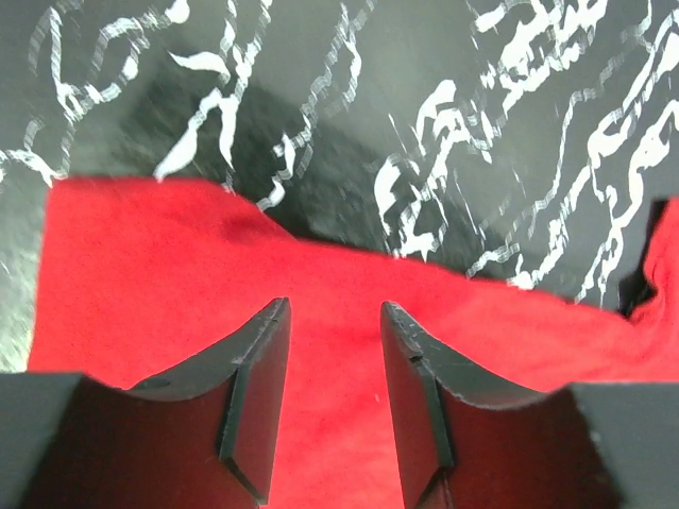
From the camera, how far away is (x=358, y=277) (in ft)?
0.759

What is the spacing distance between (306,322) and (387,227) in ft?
0.225

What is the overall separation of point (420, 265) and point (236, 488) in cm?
18.3

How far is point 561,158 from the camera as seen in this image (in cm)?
25.6

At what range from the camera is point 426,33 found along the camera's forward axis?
214 millimetres

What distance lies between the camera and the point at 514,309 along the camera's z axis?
268mm

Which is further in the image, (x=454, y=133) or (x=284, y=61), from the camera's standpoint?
(x=454, y=133)

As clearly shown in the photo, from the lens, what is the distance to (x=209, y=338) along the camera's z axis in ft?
0.693

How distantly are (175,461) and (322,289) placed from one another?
0.173 m

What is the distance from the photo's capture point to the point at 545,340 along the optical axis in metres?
0.283

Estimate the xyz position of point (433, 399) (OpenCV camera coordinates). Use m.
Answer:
(0.016, 0.025, 0.070)

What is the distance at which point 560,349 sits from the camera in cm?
28.8

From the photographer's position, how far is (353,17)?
0.662 feet

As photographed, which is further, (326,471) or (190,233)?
(326,471)

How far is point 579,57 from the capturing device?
244 millimetres

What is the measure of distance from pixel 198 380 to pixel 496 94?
0.742ft

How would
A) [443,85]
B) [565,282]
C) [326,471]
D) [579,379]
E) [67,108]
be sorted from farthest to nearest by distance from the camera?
1. [579,379]
2. [565,282]
3. [326,471]
4. [443,85]
5. [67,108]

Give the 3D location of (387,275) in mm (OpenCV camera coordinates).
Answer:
(27, 12, 235)

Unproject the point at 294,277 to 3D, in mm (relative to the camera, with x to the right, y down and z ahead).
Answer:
(-24, 12, 220)

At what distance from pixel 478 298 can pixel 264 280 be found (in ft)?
0.437

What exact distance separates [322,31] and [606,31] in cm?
17.6

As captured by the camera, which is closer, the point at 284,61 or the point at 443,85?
the point at 284,61

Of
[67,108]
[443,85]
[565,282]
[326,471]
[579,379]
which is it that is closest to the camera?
[67,108]
